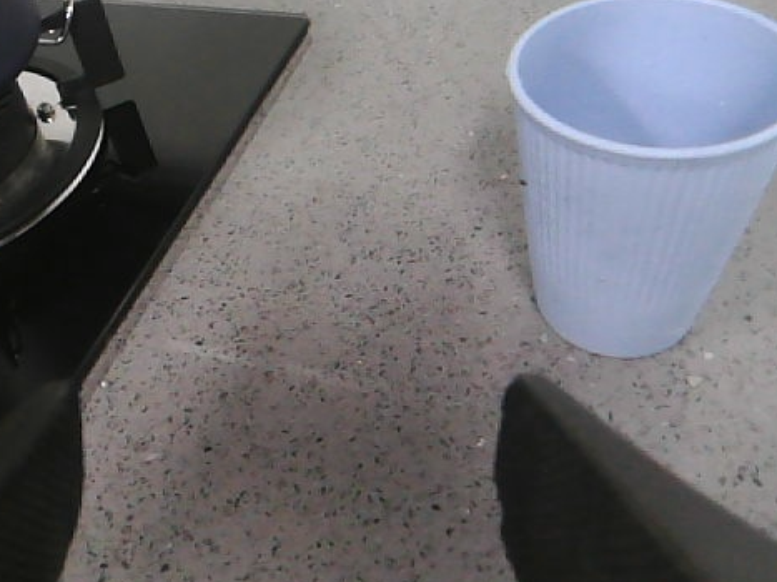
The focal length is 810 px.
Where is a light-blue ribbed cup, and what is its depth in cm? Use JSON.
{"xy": [663, 100], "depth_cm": 27.9}
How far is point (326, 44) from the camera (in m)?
0.476
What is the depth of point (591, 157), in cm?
22.2
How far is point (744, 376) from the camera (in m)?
0.283
